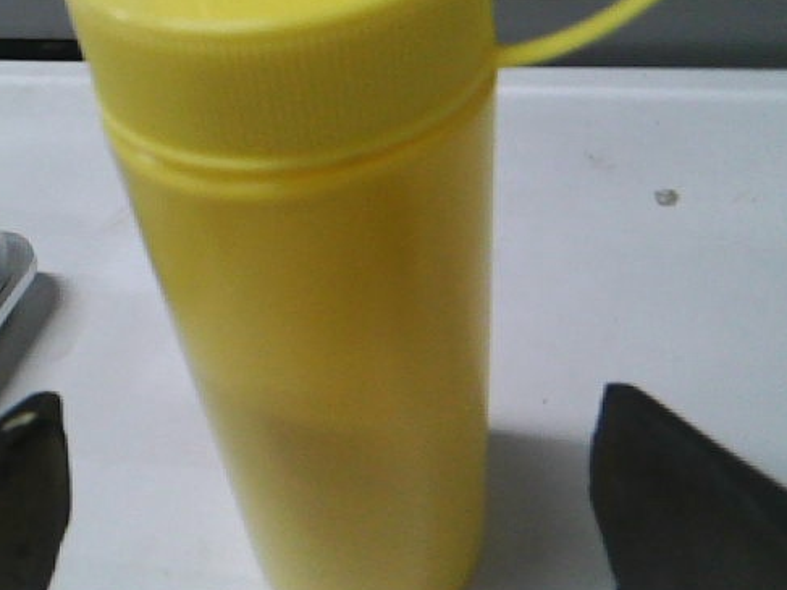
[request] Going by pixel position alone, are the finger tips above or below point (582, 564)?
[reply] In the image, the finger tips are above point (582, 564).
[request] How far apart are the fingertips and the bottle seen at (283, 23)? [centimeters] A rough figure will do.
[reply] About 6 centimeters from the bottle seen at (283, 23).
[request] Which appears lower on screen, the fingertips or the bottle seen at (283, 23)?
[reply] In the 2D image, the fingertips appear lower than the bottle seen at (283, 23).
